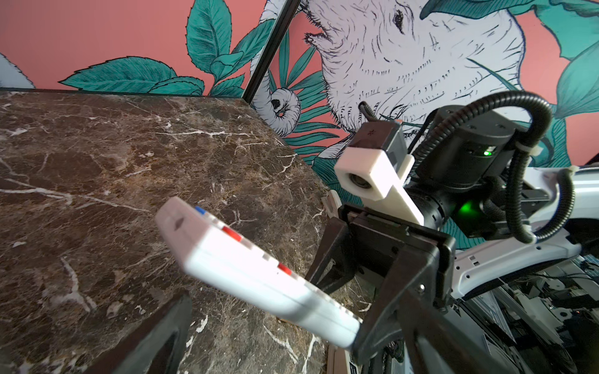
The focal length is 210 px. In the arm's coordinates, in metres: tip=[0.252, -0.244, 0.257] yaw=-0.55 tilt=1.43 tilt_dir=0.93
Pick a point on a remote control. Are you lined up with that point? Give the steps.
Remote control: at (246, 266)
Spot straight below the gripper: (291, 301)
Offset right in the image: about -0.030 m
Offset up in the image: about -0.003 m
Image right, in the arm's axes = (cos(yaw), sin(yaw)) = (cos(-0.55), sin(-0.55)) = (0.853, -0.523)
Image up, in the arm's axes = (-sin(yaw), cos(yaw)) = (0.523, 0.853)
Move = offset right * image right + offset up * image up = -0.030 * (0.853, -0.523) + (-0.003) * (0.523, 0.853) = (-0.027, 0.013) m
Target = tip + move = (0.252, -0.244) + (-0.027, 0.013) = (0.225, -0.231) m
Length of the move = sqrt((-0.027)^2 + 0.013^2) = 0.030 m
Lined up (within 0.02 m)? 0.030 >= 0.02, so no
